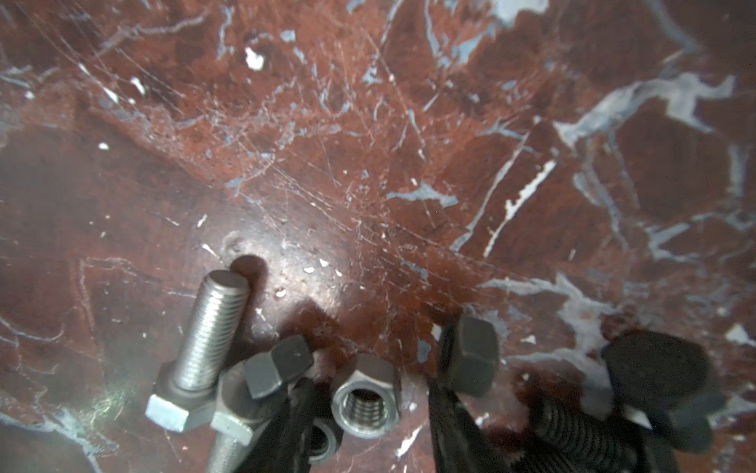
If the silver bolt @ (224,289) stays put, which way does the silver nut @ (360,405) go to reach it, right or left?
left

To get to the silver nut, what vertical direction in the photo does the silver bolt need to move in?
down

